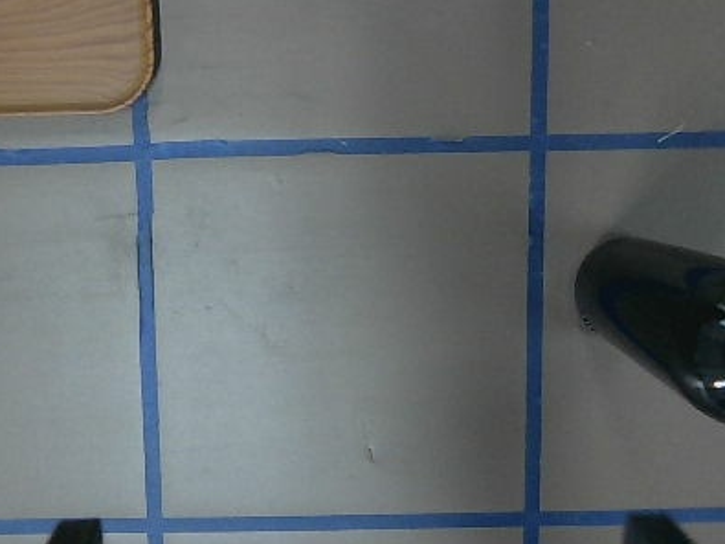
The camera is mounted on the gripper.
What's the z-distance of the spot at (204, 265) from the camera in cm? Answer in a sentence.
Its depth is about 51.9 centimetres.

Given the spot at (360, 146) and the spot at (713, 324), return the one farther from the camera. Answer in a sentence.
The spot at (360, 146), it's more distant.

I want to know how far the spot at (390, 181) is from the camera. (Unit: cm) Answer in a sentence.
It's about 51.9 centimetres away.

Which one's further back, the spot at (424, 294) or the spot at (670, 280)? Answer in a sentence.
The spot at (424, 294), it's more distant.

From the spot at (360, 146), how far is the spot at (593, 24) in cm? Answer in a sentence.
I'd say 15.7 centimetres.

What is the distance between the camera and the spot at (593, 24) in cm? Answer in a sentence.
I'd say 51.4 centimetres.

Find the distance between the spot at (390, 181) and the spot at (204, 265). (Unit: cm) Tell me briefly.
~12.5 centimetres

